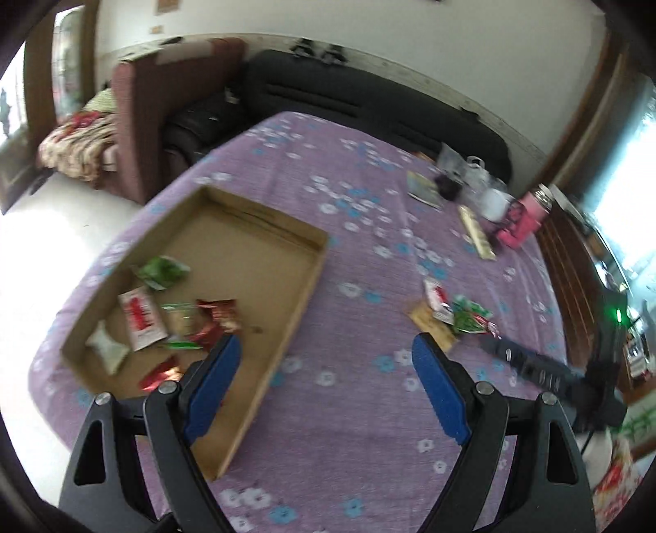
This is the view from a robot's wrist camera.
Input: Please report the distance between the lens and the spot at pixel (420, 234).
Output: 42.2 centimetres
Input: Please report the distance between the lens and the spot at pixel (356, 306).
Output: 30.7 centimetres
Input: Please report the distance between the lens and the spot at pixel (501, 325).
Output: 35.2 centimetres
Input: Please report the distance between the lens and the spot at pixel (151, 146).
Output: 97.7 centimetres
